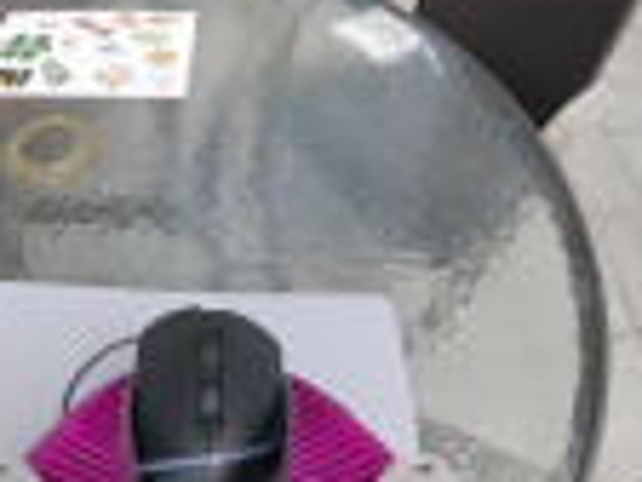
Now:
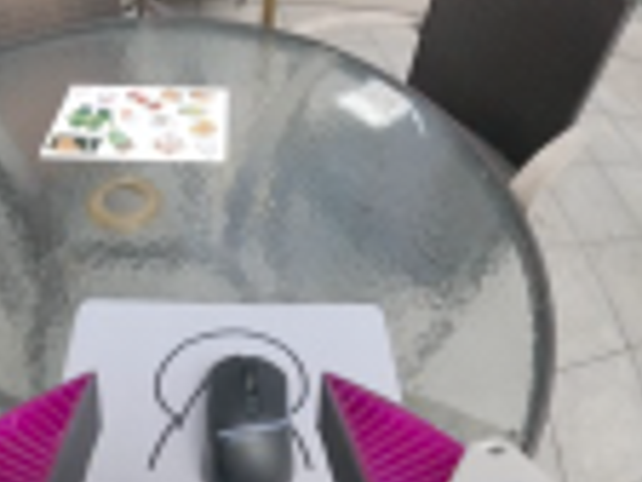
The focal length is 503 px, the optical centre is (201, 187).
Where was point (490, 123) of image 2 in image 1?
[501, 76]
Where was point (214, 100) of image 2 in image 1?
[178, 25]
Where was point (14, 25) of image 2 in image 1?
out of view
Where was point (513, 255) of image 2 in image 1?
[554, 229]
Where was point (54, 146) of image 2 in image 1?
out of view
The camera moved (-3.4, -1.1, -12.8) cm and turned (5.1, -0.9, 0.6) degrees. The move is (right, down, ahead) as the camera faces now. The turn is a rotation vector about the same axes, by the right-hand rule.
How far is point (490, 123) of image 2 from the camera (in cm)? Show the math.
Match in image 1: (501, 76)
Lens distortion: too large to triangulate
Depth by eye ≈ 111.2 cm
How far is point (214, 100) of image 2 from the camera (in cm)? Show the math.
Match in image 1: (178, 25)
Lens distortion: small
Without the rotation = (178, 25) rotated by (-5.1, 0.9, -0.6) degrees = (185, 73)
Shift in x = 185 - 214 = -29 px
Pixels from centre = 185 - 201 = -16 px
Depth = (focal length × move right - pixels from centre × move ahead) / shift = (503 × (-3.4) - (-16) × (-12.8)) / (-29) = (-1710.2 - 204.8) / (-29) = -1915 / (-29) = 66.0 cm
